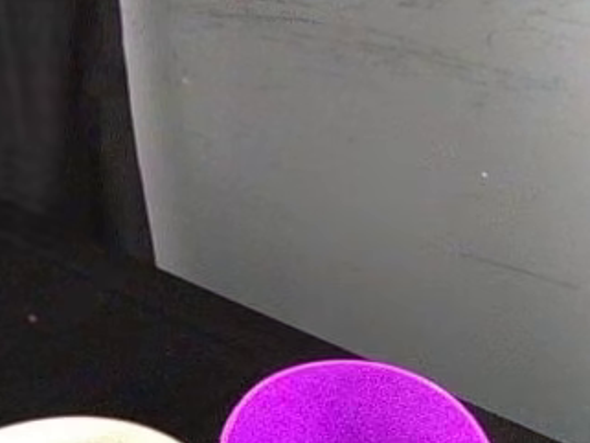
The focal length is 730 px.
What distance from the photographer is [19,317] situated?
52.3cm

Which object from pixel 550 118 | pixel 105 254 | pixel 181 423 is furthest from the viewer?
pixel 550 118

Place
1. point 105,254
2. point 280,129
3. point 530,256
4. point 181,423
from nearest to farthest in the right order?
point 181,423 < point 105,254 < point 530,256 < point 280,129

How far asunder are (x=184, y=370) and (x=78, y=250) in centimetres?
20.1

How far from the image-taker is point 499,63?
26.57 inches

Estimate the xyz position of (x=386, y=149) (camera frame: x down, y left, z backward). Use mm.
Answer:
(-77, -98, -777)

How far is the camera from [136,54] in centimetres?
96.2

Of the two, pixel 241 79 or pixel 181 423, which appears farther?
pixel 241 79

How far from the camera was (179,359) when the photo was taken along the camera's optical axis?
1.576 feet

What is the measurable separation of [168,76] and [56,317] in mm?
489

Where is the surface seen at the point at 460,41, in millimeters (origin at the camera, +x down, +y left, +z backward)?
(-172, -158, -690)

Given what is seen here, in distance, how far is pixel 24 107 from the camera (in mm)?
906

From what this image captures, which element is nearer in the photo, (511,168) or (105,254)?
(105,254)

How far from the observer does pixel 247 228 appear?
941 mm

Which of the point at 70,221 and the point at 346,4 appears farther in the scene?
the point at 70,221

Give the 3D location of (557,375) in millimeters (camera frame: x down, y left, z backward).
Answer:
(159, -270, -739)

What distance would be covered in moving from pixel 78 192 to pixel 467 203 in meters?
0.491

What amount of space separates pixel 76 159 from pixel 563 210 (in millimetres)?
582

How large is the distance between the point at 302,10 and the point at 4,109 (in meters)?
0.397

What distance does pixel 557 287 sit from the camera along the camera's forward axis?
2.321ft

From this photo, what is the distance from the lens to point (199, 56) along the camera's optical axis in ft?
2.945

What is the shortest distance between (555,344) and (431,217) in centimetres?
18.0

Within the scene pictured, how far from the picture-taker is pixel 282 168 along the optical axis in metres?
0.873
